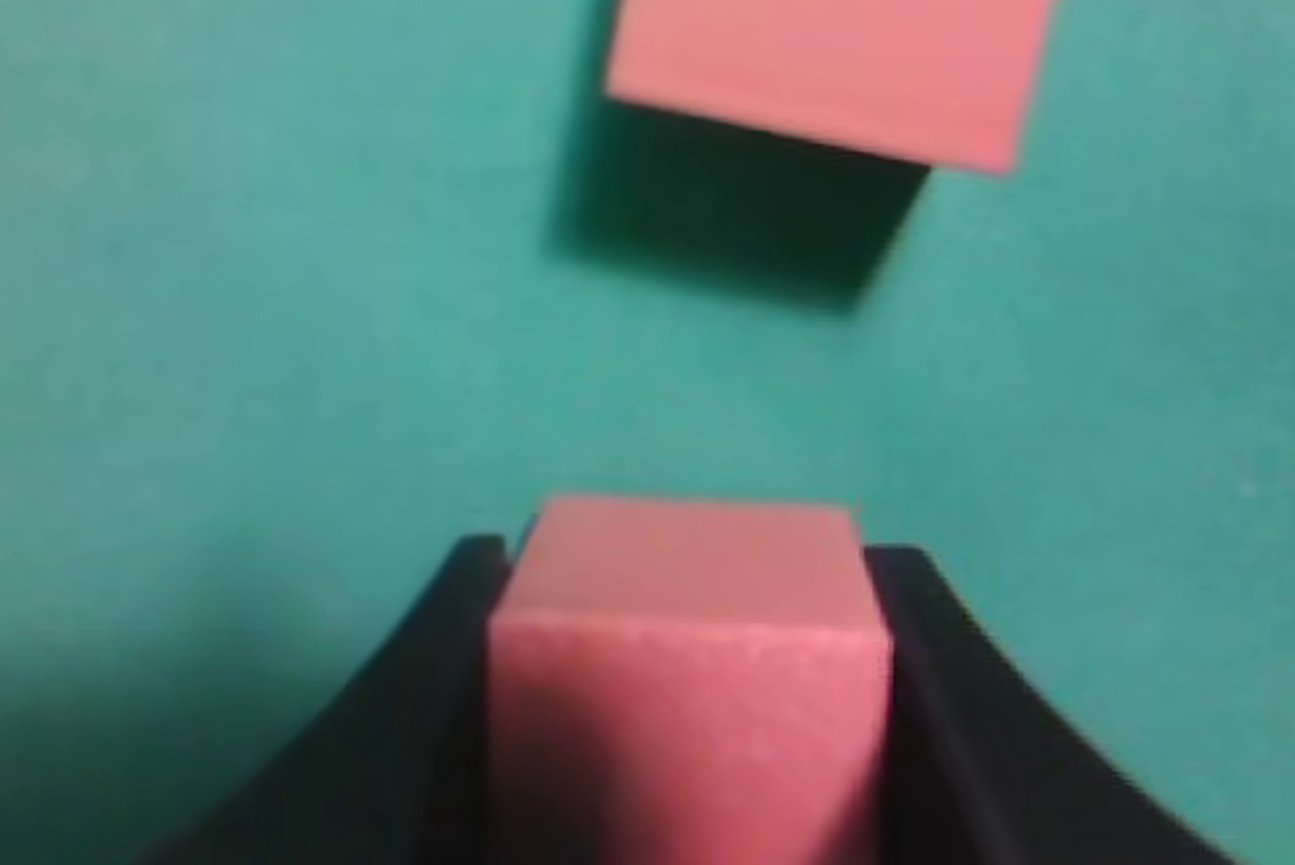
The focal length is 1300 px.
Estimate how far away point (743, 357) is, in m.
0.128
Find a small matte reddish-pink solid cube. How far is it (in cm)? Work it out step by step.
Location: (690, 674)
Endpoints: (487, 717), (884, 717)
Span in the image = 884 - 487 = 397 px
Actual span: about 2.7 cm
Distance from the camera = focal length * actual span / span in the image = 1300 * 2.7 / 397 = 8.8 cm
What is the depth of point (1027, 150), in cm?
12.4
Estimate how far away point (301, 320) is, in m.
0.129
